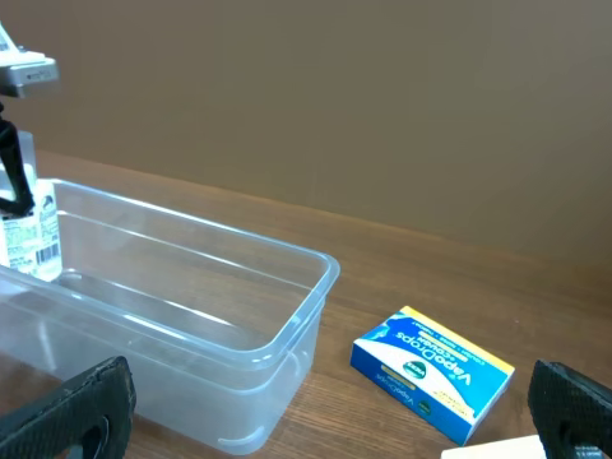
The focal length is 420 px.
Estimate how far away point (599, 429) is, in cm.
7.2
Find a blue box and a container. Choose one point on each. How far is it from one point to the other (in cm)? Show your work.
Blue box: pixel (436, 371), depth: about 32.9 cm
Container: pixel (184, 293), depth: about 39.7 cm
Offset across the image: about 23.3 cm
Depth offset = 39.7 - 32.9 = 6.8 cm
Straight-line distance = sqrt(offset across the image^2 + depth offset^2) = sqrt(23.3^2 + 6.8^2) = 24.3 cm
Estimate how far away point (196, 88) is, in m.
0.627
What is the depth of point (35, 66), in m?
0.325
